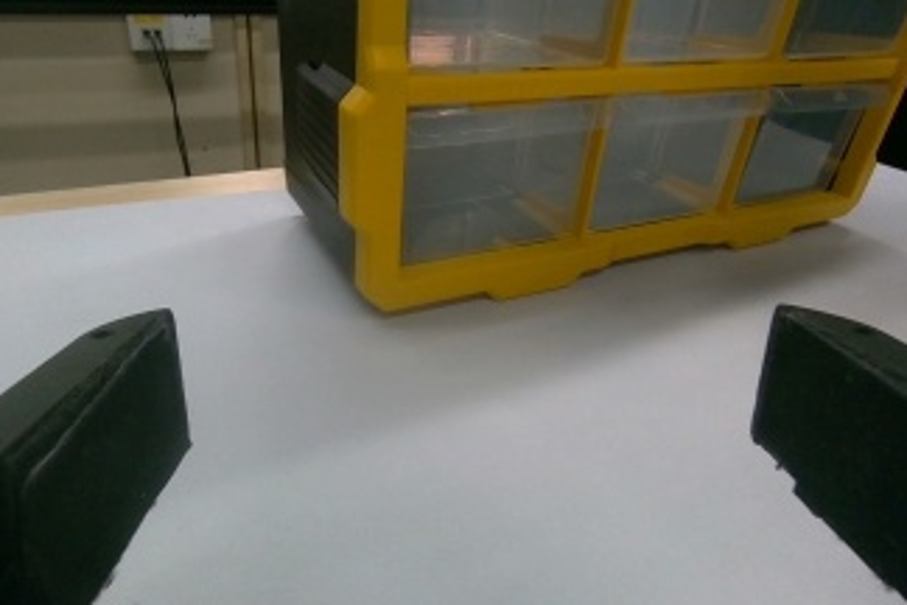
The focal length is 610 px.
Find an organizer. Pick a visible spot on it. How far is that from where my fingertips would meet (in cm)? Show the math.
Where the fingertips would meet: at (460, 331), depth ≈ 11.4 cm
Organizer: at (566, 113), depth ≈ 29.8 cm
Forward = object depth − fingertip depth = 29.8 − 11.4 = 18.4 cm
Right of the fingertips ≈ 6.8 cm
Down from the fingertips ≈ -9.5 cm
Total distance = √(forward² + right² + down²) = √(18.4² + 6.8² + (-9.5)²) = 21.8 cm
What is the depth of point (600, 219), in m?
0.36
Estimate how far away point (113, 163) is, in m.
1.76
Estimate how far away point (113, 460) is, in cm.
7.4
